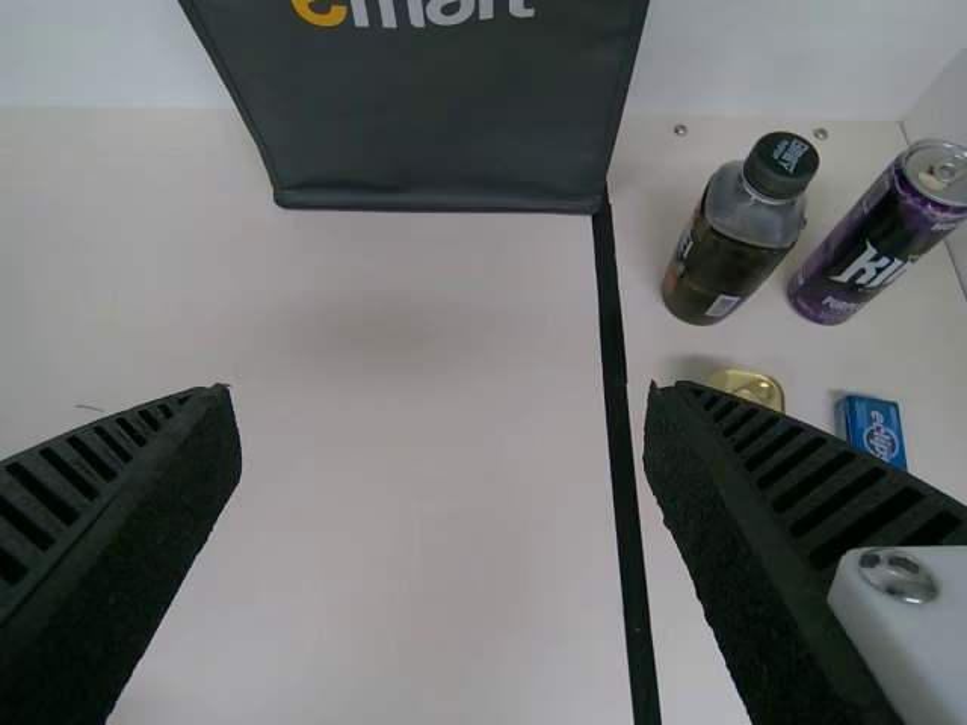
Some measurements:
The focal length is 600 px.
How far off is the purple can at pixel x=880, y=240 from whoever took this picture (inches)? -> 16 inches
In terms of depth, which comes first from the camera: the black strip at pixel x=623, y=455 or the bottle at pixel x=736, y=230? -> the bottle
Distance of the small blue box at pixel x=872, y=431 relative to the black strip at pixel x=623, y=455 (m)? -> 0.18 metres
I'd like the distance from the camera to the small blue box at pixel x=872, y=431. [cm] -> 43 centimetres
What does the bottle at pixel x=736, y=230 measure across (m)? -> 0.07 metres
